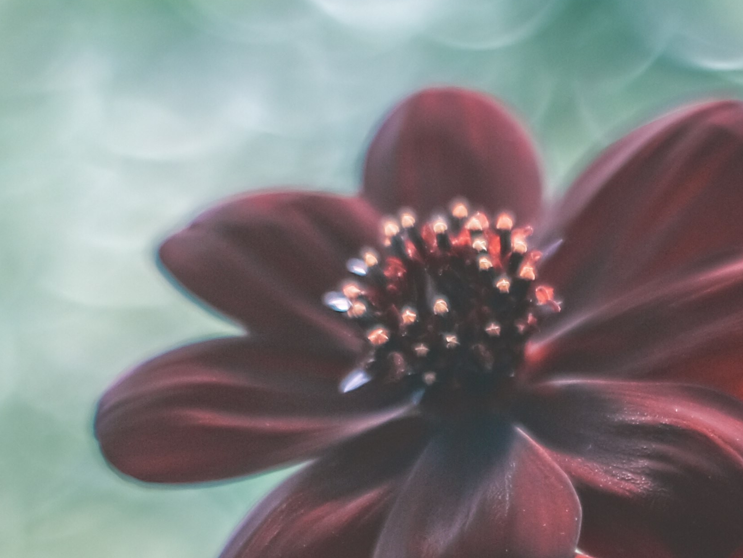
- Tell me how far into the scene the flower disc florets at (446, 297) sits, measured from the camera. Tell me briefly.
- 13.0 cm from the camera.
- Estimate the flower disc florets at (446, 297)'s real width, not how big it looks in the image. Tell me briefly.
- Around 1.1 cm across.
